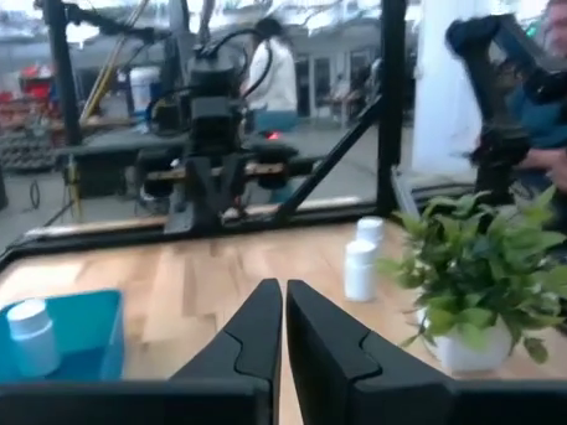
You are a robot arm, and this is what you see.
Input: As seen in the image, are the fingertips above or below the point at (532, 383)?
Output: above
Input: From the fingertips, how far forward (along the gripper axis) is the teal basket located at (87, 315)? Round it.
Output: 11 inches
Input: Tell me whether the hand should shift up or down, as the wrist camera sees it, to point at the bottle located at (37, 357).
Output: down
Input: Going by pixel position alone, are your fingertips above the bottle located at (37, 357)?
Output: yes
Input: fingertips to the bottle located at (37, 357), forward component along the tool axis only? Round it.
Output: 9 inches
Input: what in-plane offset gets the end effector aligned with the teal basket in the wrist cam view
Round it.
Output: left: 7 inches / down: 7 inches
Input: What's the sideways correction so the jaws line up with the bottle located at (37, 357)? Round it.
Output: left: 9 inches
